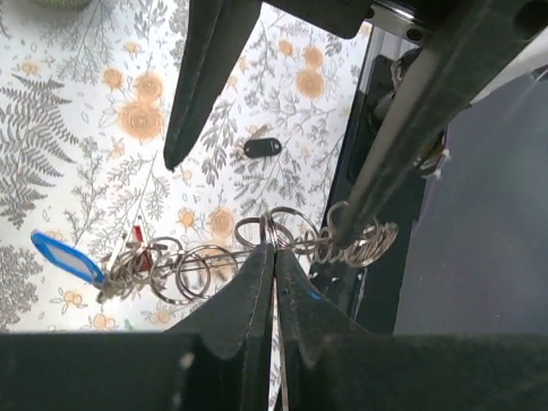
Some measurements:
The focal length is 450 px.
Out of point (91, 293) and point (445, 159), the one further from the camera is point (445, 159).
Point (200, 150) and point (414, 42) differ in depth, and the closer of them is point (414, 42).
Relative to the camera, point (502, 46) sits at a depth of 11.0 cm.
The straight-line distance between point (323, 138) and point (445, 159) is 19.2 cm.
